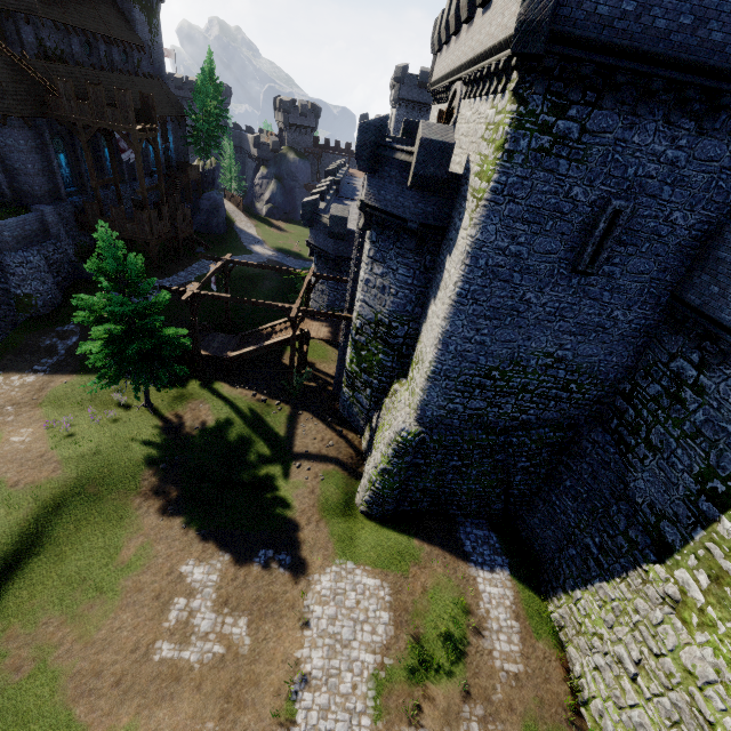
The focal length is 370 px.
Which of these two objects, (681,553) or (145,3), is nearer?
(681,553)

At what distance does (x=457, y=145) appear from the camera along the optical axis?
16.5 m

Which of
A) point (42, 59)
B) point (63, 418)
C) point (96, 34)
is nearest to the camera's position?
point (63, 418)

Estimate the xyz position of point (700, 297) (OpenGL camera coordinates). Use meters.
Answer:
(11.18, 2.27, -12.19)

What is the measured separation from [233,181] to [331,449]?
194ft

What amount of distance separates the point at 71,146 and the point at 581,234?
127 feet

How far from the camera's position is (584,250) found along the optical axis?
12430 millimetres

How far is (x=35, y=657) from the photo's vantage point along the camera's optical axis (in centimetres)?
1317

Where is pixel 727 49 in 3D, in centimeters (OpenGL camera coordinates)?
(912, 797, -922)

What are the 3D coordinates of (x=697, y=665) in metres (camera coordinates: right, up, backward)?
(9.87, -8.91, -10.87)

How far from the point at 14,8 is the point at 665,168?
45.6 meters

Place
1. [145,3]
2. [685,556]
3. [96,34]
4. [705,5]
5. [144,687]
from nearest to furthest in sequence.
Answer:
[705,5] → [685,556] → [144,687] → [96,34] → [145,3]

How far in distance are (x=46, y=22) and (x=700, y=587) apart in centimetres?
5328

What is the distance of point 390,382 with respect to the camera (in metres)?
21.3

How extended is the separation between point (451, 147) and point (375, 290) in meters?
7.52

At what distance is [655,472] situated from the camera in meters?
13.5

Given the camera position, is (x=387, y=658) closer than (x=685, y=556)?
No

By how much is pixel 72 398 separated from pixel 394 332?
20.2 m

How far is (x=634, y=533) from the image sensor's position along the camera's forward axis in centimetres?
1365

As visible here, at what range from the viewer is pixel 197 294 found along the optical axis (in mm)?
21344

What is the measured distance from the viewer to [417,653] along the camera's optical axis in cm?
1434

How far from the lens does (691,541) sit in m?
11.8

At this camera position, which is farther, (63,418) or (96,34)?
(96,34)
